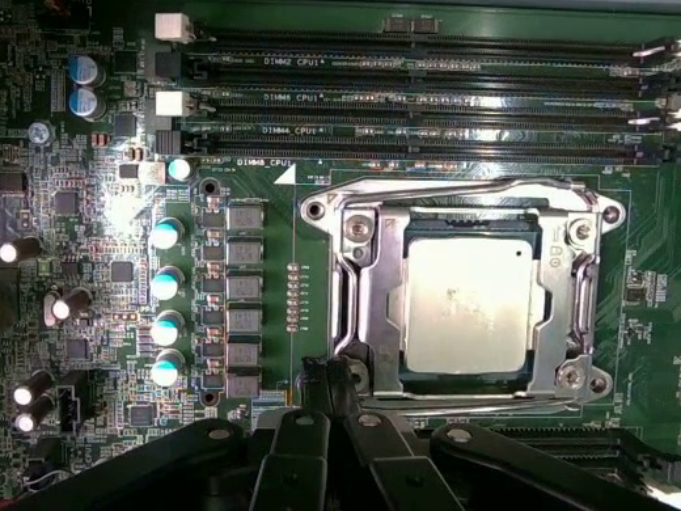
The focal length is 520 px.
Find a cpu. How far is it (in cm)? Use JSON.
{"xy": [469, 307], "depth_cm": 16.0}
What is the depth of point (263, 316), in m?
0.165
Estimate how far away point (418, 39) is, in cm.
15.6
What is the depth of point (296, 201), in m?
0.162
